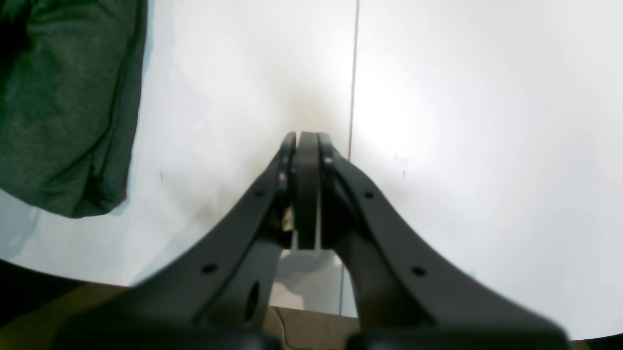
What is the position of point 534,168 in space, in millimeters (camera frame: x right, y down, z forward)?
(137, -4, 163)

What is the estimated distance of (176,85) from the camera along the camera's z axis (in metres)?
0.187

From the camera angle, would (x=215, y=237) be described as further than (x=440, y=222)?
No

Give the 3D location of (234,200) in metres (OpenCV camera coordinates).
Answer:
(-0.057, 0.018, 0.196)

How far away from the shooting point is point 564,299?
0.571 feet

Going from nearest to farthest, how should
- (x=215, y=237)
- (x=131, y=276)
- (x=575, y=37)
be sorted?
(x=215, y=237)
(x=575, y=37)
(x=131, y=276)

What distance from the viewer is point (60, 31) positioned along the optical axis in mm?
155

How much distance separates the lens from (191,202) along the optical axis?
0.202 m

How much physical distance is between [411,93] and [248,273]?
0.147 m

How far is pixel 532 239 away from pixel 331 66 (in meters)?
0.171

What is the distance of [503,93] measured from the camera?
0.518 feet

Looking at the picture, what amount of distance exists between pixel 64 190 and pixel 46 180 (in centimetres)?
1.1

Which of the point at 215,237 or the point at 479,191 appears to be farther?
the point at 479,191

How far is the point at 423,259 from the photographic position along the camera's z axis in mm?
61

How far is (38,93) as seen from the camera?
0.161 meters

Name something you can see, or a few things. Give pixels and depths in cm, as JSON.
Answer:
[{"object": "table", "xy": [486, 121], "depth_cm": 16.2}]

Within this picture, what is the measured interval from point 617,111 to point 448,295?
0.623 ft

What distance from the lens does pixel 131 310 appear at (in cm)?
4.7
